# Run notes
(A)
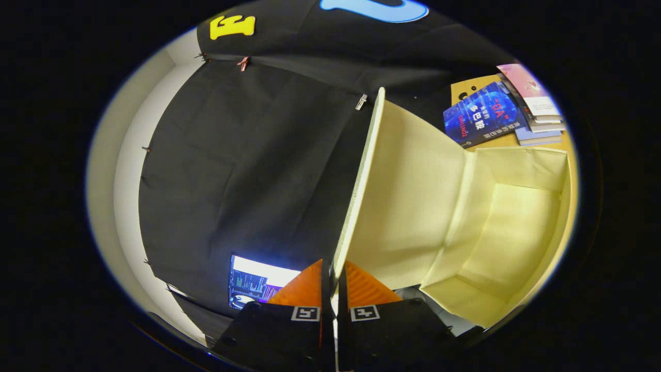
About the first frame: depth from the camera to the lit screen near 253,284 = 655 millimetres.
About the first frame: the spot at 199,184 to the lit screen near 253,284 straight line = 645 millimetres.
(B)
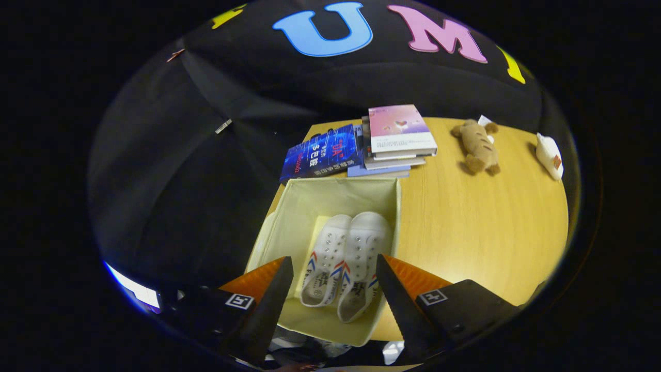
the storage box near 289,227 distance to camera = 332 millimetres.
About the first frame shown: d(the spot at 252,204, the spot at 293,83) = 725 millimetres.
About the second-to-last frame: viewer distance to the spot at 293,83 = 677 millimetres.
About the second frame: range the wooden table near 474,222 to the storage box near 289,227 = 416 millimetres.
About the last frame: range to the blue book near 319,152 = 491 millimetres.
